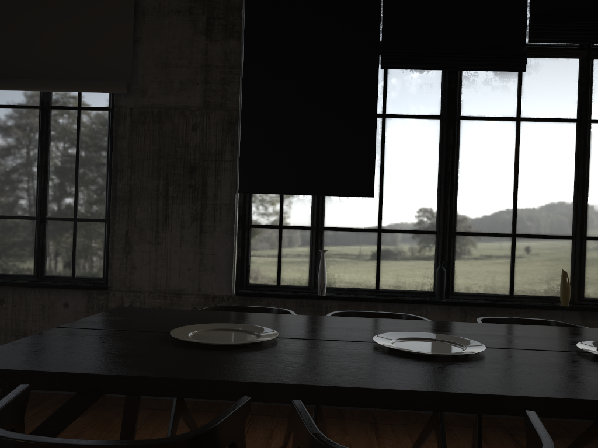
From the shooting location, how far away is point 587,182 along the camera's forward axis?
4.57m

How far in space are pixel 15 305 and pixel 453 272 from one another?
13.1 ft

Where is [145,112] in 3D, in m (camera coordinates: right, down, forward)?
(-1.39, -1.16, 4.68)

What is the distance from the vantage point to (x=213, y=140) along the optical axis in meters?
4.64

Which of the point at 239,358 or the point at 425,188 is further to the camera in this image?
the point at 425,188

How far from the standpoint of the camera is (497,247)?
15.2 feet

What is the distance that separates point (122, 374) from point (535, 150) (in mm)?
4092

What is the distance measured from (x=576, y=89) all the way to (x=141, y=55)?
3.89 m

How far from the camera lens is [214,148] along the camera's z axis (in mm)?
4646

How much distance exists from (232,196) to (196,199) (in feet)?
1.06

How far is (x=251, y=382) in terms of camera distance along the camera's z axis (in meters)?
1.79

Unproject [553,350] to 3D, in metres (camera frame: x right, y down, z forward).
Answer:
(1.25, 0.54, 2.54)

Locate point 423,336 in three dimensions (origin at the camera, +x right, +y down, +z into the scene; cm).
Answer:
(65, 50, 269)

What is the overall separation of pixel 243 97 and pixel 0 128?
232cm

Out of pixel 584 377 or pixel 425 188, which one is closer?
pixel 584 377

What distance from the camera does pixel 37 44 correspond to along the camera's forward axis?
15.4 feet

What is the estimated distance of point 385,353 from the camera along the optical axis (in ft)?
7.60

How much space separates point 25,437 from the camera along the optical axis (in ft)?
4.20

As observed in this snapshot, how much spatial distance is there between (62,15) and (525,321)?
15.3ft

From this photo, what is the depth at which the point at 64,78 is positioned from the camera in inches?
183

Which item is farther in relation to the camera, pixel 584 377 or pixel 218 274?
pixel 218 274
